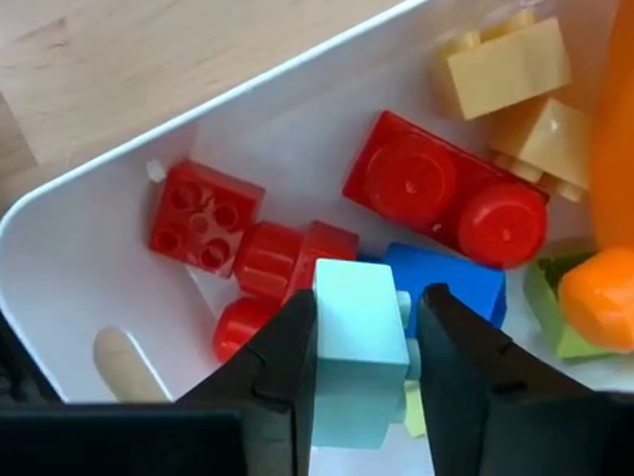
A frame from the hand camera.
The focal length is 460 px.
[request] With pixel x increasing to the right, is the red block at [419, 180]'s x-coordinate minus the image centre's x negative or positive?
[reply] positive
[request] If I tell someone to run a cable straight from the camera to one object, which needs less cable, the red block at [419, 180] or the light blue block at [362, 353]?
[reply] the light blue block
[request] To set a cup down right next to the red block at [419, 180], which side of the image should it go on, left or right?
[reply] right
